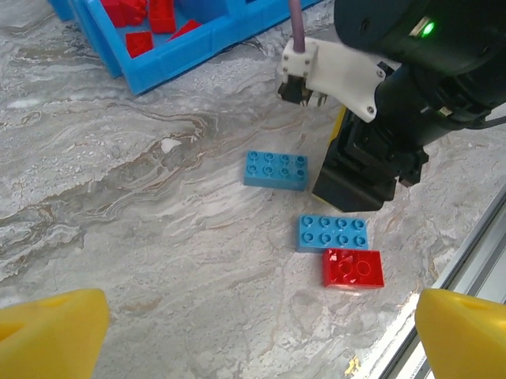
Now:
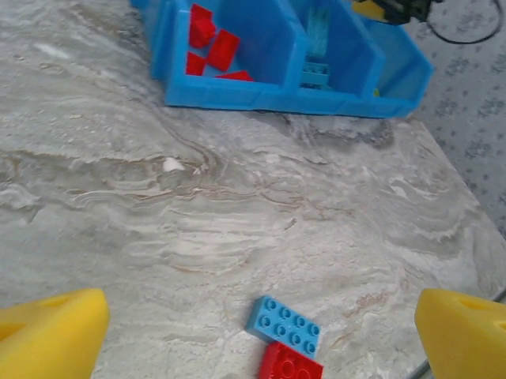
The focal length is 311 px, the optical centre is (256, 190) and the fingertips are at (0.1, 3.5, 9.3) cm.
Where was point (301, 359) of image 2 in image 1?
[355, 254]
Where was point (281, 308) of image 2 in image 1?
[319, 219]
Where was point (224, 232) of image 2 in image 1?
[242, 179]
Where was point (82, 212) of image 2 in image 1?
[116, 221]
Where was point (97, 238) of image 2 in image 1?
[138, 235]
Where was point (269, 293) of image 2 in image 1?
[306, 211]
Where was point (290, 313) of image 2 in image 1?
[329, 220]
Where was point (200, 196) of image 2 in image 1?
[206, 158]
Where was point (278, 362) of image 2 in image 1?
[335, 265]
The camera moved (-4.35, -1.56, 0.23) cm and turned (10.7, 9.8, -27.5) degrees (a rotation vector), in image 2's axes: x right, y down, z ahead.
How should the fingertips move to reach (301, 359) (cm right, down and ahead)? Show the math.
Match in image 1: (355, 254)
Lens distortion: small
Without the rotation = (355, 254) rotated by (-10.7, -9.8, 27.5) degrees = (250, 341)
Shift in x = 250 - 301 = -51 px
Pixels from centre = 250 - 256 = -6 px
Depth = (focal length · move right - pixels from centre · move ahead) / shift = (311 · (-4.35) - (-6) · 0.23) / (-51) = (-1352.85 - (-1.38)) / (-51) = -1351.47 / (-51) = 26.5 cm
Right of the camera ≈ 3.9 cm
Down from the camera ≈ 14.6 cm
From the fingertips = (right, down, depth) - fingertips = (3.9, 14.6, 26.5) - (0.1, 3.5, 9.3) = (3.8, 11.1, 17.2) cm
Between the fingers? no
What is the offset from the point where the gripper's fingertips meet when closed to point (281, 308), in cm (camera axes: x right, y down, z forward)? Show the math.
Match in image 1: (319, 219)
Lens distortion: small
Without the rotation = (319, 219) rotated by (-10.7, -9.8, 27.5) degrees = (233, 291)
Shift in x = 233 - 281 = -48 px
Pixels from centre = 233 - 256 = -23 px
Depth = (focal length · move right - pixels from centre · move ahead) / shift = (311 · (-4.35) - (-23) · 0.23) / (-48) = (-1352.85 - (-5.29)) / (-48) = -1347.56 / (-48) = 28.1 cm
Right of the camera = (x - centre x) · depth / focal length = (281 - 256) · 28.1 / 311 = 2.3 cm
Down from the camera = (y - centre y) · depth / focal length = (308 - 190) · 28.1 / 311 = 10.7 cm
From the fingertips = (right, down, depth) - fingertips = (2.3, 10.7, 28.1) - (0.1, 3.5, 9.3) = (2.2, 7.2, 18.8) cm
Between the fingers? no
